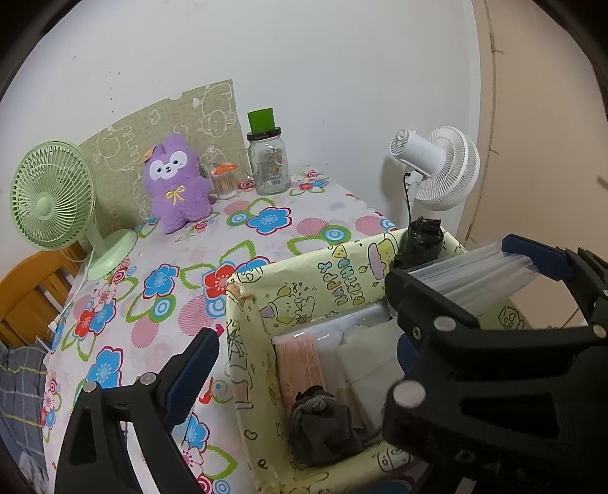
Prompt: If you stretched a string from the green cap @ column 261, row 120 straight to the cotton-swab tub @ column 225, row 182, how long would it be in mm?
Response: around 167 mm

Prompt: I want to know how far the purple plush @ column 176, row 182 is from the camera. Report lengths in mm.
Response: around 402 mm

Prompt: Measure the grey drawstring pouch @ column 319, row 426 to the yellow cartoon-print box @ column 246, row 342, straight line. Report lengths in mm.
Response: around 72 mm

